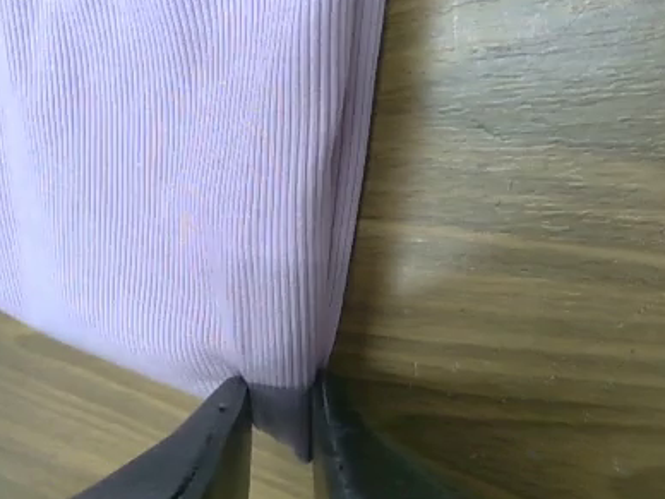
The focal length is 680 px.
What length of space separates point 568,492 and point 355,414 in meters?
0.043

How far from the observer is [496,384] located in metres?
0.126

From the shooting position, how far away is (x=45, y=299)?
17.8cm

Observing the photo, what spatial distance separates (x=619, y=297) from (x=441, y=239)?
3.2 cm

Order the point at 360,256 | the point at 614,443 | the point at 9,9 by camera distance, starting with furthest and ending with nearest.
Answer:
the point at 9,9, the point at 360,256, the point at 614,443

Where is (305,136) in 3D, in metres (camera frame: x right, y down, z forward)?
(-0.005, -0.020, 0.122)

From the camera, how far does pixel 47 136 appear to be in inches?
6.39

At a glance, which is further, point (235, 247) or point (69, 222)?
point (69, 222)

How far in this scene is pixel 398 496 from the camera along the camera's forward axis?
0.261 ft

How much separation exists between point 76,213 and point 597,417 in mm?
124

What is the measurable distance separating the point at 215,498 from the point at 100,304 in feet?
0.301

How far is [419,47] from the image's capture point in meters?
0.121

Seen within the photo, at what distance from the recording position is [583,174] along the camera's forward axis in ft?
0.361

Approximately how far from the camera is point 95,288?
164 mm

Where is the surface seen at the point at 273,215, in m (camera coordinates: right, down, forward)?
(-0.011, -0.006, 0.128)

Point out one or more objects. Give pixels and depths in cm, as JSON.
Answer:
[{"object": "pink cloth", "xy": [113, 112], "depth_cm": 15.0}]

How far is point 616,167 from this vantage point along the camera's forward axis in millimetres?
107

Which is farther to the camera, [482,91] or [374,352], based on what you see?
[374,352]
